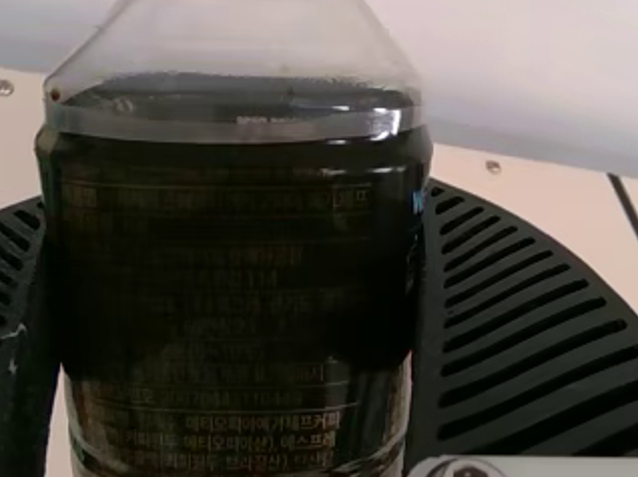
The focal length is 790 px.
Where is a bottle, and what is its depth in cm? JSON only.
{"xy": [237, 149], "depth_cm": 9.8}
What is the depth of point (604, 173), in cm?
90.9
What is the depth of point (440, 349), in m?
0.09
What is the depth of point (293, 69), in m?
0.10
